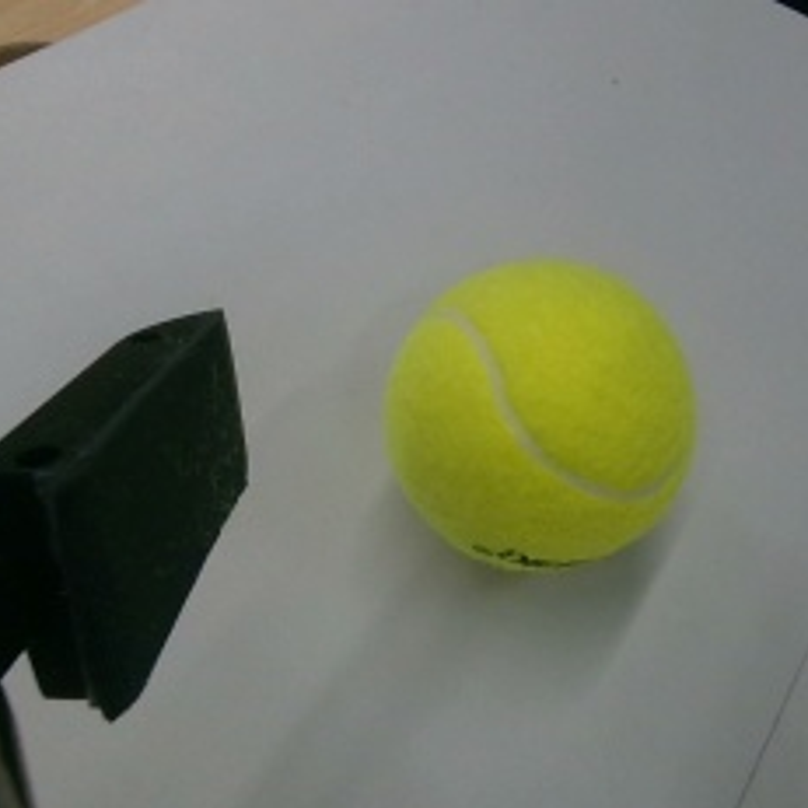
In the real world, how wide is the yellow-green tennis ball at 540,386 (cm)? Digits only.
6.1
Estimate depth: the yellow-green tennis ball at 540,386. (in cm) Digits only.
13.4
